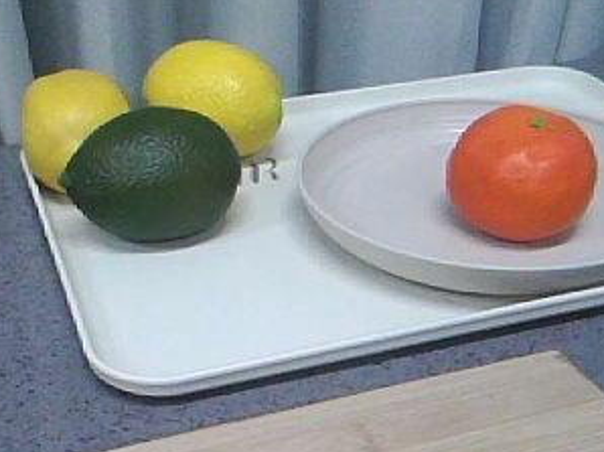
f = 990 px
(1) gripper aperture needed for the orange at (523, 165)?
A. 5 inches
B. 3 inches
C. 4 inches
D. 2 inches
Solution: B. 3 inches
